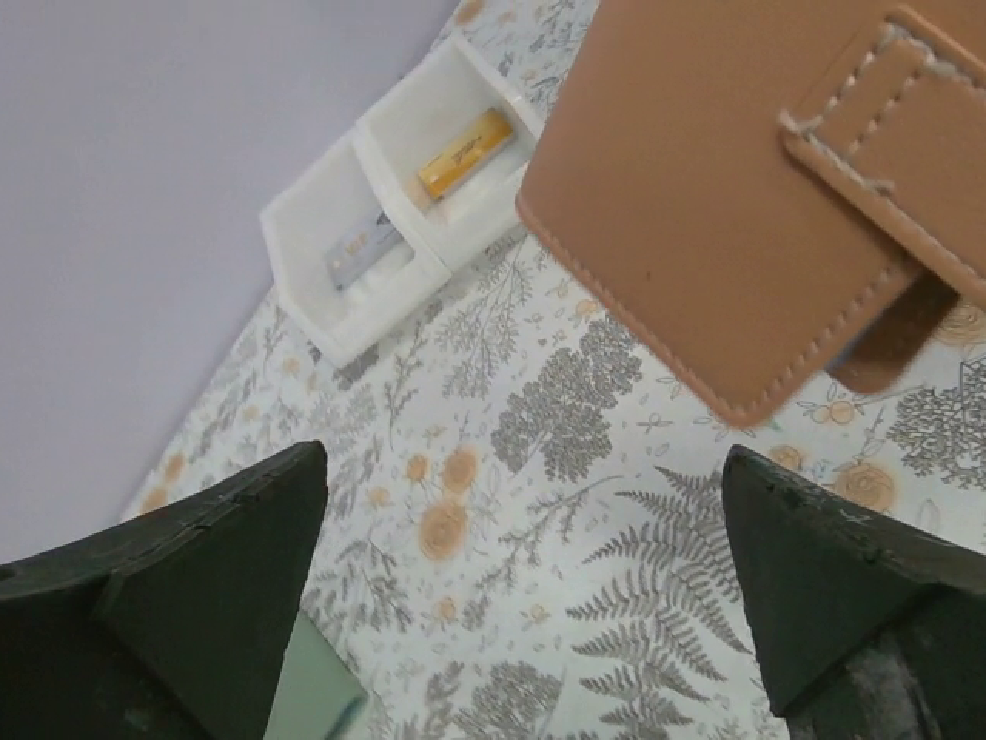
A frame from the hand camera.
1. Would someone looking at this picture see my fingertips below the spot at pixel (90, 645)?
no
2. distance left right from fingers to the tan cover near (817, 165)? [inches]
right 1.7 in
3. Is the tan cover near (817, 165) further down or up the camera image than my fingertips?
up
